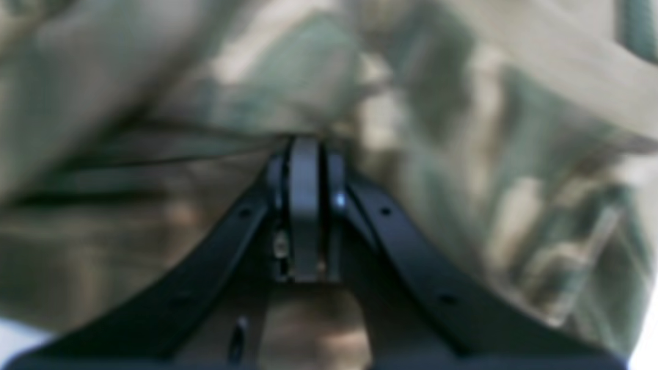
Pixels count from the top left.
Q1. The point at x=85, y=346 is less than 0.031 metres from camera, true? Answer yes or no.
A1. no

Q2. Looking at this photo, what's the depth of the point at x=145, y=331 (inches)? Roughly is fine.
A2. 2 inches

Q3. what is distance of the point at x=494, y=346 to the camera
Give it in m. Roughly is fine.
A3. 0.05 metres

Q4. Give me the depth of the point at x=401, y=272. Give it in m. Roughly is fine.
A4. 0.06 metres

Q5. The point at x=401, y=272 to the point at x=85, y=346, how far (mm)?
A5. 52 millimetres

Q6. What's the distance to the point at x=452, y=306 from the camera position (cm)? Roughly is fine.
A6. 6 centimetres

